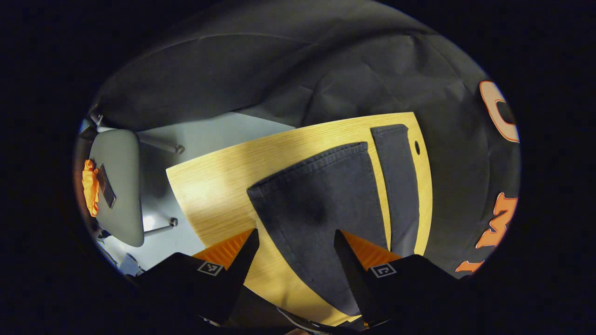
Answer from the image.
- I'd like to know which is nearer the camera: pixel 257,187 or pixel 312,257.
- Pixel 257,187.
- Estimate the distance from the camera to pixel 220,171. No need to be exact.
- ~148 millimetres.
- Distance of pixel 385,184 from the lens? No need to be exact.
- ~304 millimetres.
- Measure how far pixel 257,187 and pixel 220,171 are from each other. No need to be exact.
- ~47 millimetres.
